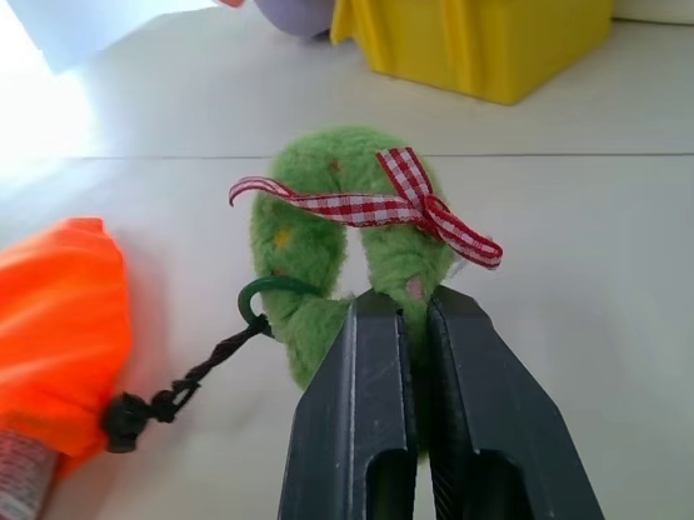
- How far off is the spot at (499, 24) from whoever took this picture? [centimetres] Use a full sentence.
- In camera coordinates, the spot at (499, 24) has a depth of 27.7 centimeters.
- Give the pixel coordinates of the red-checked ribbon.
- (375, 200)
